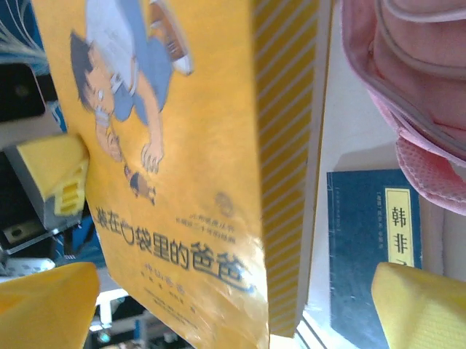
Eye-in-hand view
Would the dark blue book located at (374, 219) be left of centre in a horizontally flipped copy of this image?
Yes
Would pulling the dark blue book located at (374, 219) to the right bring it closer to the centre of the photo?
No
